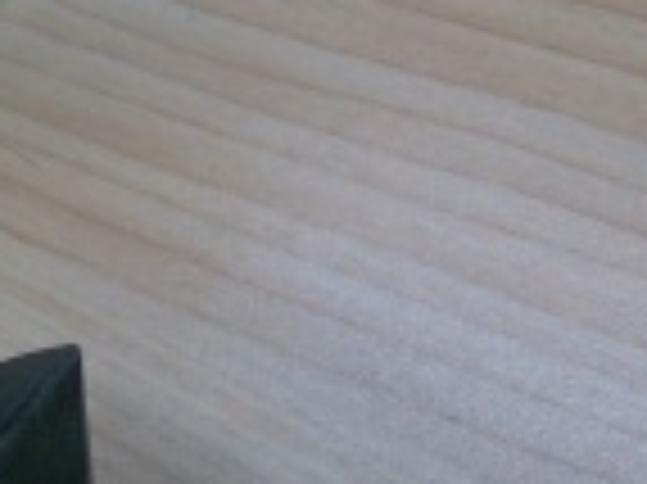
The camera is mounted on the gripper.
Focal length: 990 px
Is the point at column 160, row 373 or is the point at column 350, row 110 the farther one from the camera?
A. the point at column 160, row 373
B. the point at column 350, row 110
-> B
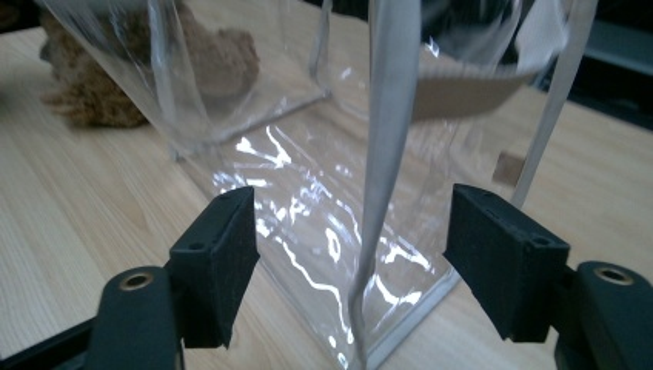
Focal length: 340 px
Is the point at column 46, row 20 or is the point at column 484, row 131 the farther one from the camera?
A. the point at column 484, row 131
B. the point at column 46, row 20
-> A
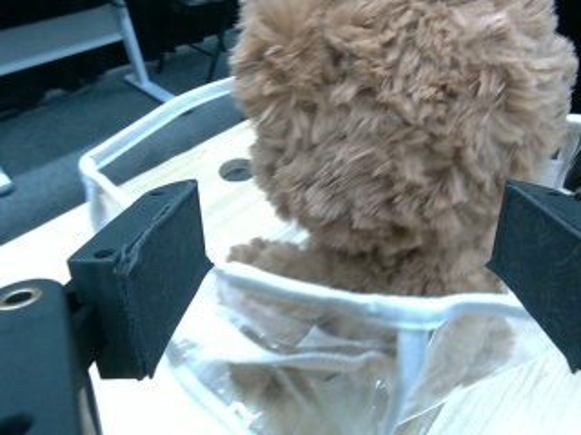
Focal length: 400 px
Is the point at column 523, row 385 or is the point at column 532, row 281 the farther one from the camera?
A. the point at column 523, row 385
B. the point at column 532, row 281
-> A
